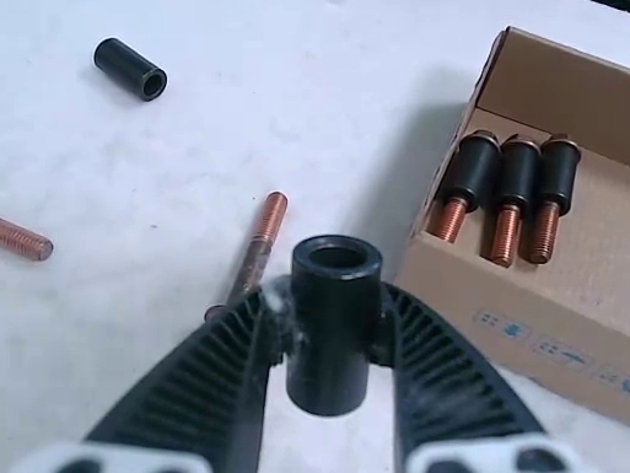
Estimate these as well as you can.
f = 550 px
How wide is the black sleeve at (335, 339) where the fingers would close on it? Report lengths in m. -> My estimate is 0.019 metres.
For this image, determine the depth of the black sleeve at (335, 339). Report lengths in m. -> Maybe 0.121 metres.
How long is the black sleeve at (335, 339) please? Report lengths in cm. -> 4.2 centimetres.
